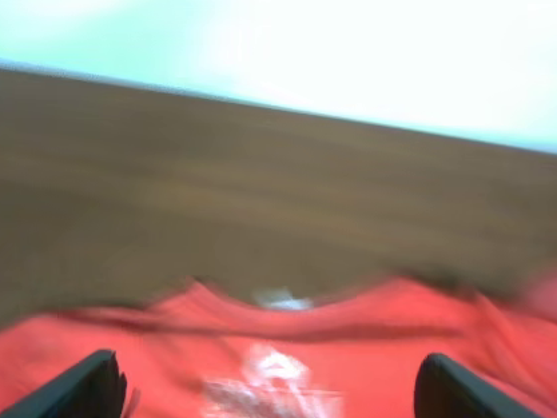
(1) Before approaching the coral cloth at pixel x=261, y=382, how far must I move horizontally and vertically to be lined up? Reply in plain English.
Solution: Needs 0.6 centimeters to the left and 20.3 centimeters down to point at the coral cloth.
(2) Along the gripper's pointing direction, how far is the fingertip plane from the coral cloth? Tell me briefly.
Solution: 19.6 centimeters.
